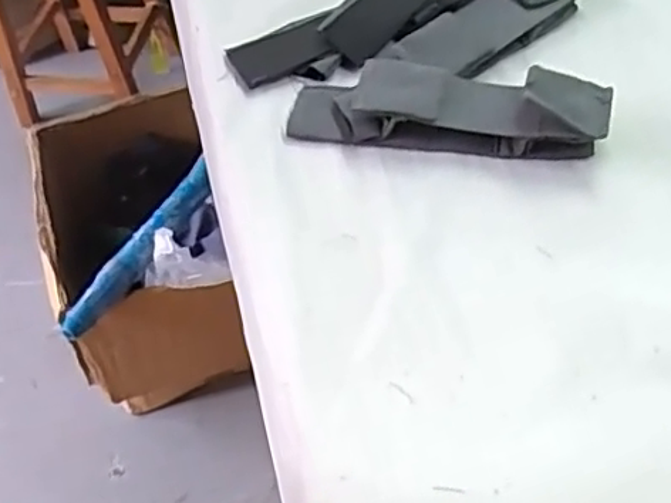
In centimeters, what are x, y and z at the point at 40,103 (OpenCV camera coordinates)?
(-58.8, -29.6, 159.8)

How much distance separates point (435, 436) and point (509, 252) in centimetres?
12.2

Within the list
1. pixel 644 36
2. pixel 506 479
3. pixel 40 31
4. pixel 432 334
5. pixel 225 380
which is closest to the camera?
pixel 506 479

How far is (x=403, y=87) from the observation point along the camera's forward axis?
48.2cm

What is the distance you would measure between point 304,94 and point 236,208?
0.319ft

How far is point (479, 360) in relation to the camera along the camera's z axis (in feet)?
1.286

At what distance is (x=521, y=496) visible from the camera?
342 millimetres

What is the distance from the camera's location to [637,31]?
1.812 ft

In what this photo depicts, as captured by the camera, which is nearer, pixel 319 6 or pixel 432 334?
pixel 432 334

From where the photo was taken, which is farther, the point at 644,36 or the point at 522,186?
the point at 644,36

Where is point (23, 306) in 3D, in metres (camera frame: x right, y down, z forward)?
(-0.528, 0.093, 1.360)

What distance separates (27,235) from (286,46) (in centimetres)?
106.6

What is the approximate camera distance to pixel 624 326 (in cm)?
39.6

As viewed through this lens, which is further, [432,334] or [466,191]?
[466,191]

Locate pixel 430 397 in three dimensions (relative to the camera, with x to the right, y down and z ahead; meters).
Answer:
(0.045, 0.070, 0.378)

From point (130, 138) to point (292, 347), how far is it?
3.253ft

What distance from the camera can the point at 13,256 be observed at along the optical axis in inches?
57.17

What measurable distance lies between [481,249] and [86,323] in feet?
2.218

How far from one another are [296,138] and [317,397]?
0.594ft

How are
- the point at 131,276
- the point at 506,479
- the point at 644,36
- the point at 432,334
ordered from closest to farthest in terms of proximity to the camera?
the point at 506,479, the point at 432,334, the point at 644,36, the point at 131,276

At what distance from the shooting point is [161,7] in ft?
5.532

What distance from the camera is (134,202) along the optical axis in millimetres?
1352

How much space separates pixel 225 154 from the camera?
498 millimetres
